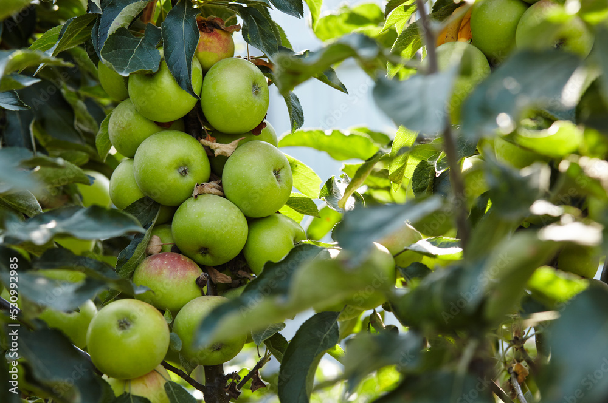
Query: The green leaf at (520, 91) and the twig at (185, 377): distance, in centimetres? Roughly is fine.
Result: 37 cm
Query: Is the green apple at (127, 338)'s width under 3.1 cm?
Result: Nope
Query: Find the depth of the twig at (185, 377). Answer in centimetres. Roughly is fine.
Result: 66 cm
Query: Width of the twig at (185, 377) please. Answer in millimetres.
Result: 6 mm
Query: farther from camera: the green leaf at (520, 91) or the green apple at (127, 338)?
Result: The green apple
